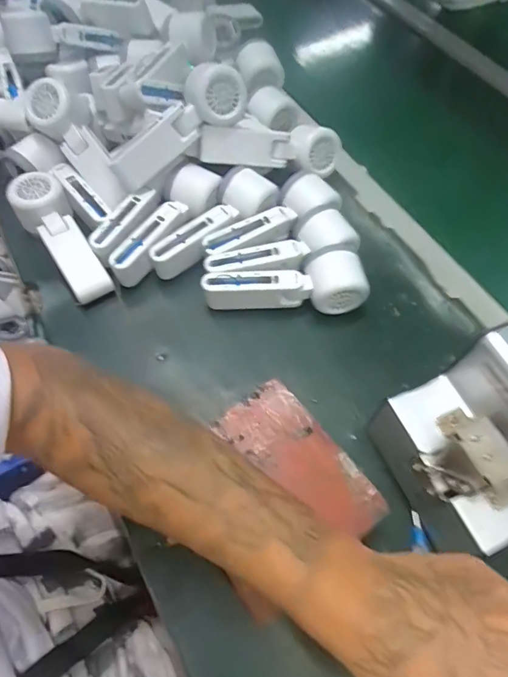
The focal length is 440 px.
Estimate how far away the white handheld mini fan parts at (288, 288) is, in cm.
46.5
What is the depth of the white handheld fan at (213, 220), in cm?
49.5
